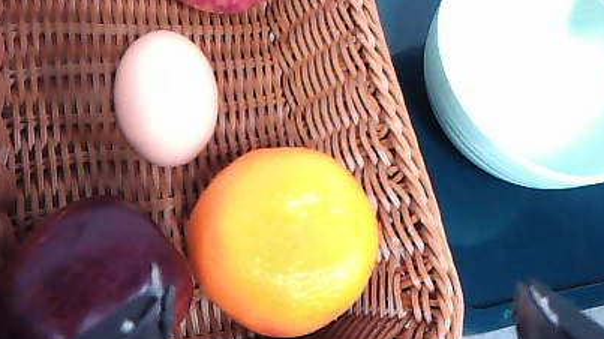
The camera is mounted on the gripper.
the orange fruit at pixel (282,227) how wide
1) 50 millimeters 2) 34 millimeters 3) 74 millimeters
3
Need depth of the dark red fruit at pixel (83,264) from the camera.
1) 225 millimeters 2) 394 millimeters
1
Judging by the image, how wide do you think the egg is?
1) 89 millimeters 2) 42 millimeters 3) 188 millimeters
2
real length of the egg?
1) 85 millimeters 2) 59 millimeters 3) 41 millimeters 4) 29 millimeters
2
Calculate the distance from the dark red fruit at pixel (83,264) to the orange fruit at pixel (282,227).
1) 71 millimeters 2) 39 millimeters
1
